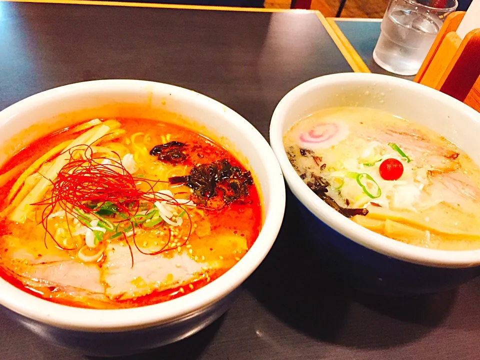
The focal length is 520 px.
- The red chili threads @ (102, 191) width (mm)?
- About 70 mm.
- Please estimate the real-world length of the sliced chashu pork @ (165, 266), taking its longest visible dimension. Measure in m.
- My estimate is 0.091 m.
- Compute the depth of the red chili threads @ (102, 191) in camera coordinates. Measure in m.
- That's 0.345 m.
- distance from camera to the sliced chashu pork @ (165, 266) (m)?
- 0.319 m.
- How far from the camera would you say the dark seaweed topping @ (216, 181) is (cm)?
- Approximately 36.9 cm.
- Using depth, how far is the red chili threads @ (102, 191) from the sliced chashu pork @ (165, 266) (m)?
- Looks like 0.070 m.
